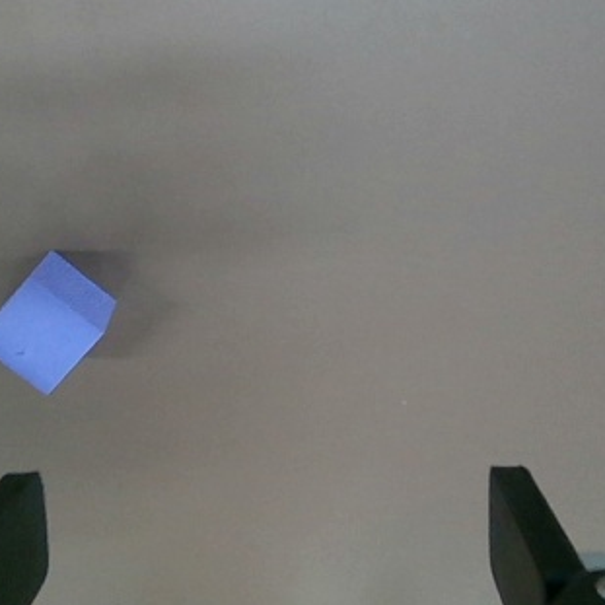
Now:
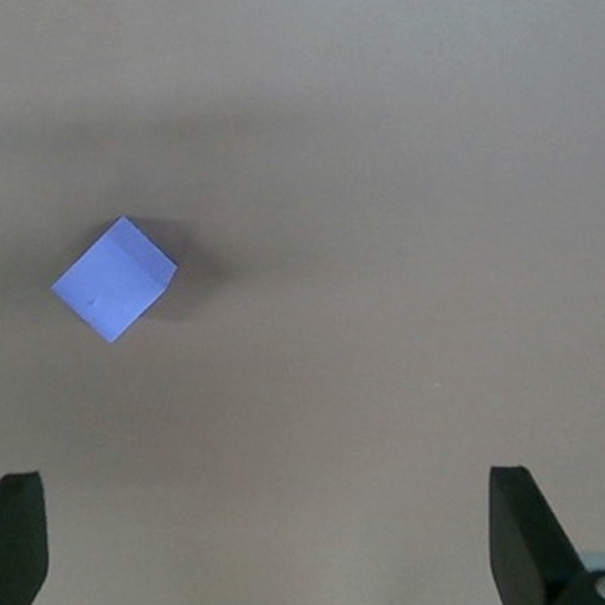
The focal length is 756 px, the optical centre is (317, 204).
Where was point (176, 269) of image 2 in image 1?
[115, 304]
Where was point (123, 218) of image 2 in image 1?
[52, 253]
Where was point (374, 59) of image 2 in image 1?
[317, 61]
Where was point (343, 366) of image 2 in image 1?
[304, 391]
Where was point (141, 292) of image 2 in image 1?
[76, 339]
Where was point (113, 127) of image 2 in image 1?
[32, 153]
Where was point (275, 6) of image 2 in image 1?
[204, 9]
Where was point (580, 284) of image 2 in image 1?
[548, 286]
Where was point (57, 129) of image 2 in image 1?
out of view
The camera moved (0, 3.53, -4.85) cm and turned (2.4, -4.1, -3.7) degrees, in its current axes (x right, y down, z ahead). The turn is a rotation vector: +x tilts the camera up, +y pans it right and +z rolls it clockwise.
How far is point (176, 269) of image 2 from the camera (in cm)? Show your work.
Same point in image 1: (115, 304)
Lens distortion: small
Without the rotation = (115, 304) rotated by (-2.4, 4.1, 3.7) degrees = (164, 323)
Disparity in y = 323 - 269 = 54 px
Pixels from centre = 323 - 204 = 119 px
Depth = (focal length * move down - pixels from centre * move ahead) / disparity = (756 * 3.53 - 119 * (-4.85)) / 54 = (2668.68 - (-577.15)) / 54 = 3245.83 / 54 = 60.1 cm
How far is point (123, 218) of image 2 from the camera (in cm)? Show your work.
Same point in image 1: (52, 253)
Lens distortion: small
Without the rotation = (52, 253) rotated by (-2.4, 4.1, 3.7) degrees = (107, 268)
Disparity in y = 268 - 218 = 50 px
Pixels from centre = 268 - 204 = 64 px
Depth = (focal length * move down - pixels from centre * move ahead) / disparity = (756 * 3.53 - 64 * (-4.85)) / 50 = (2668.68 - (-310.4)) / 50 = 2979.08 / 50 = 59.6 cm
